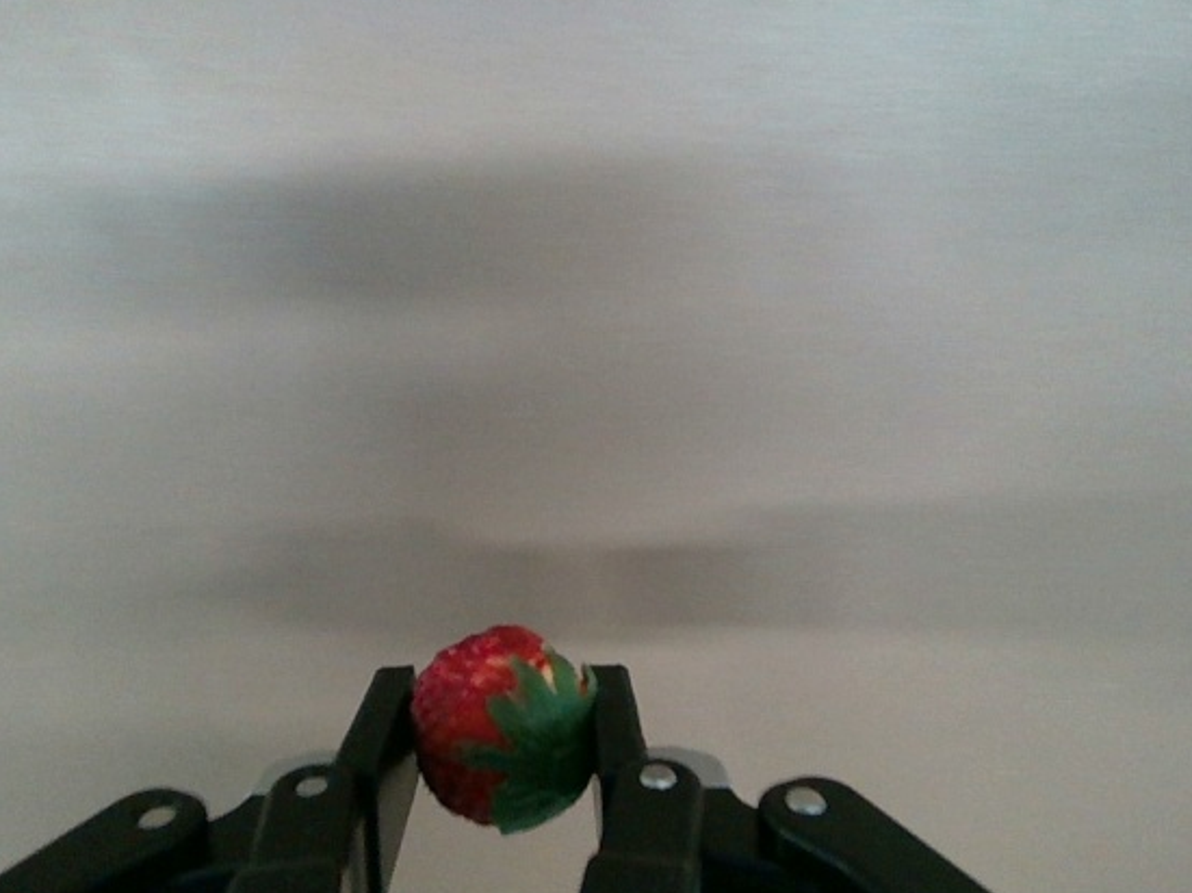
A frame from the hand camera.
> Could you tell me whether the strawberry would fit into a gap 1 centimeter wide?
nope
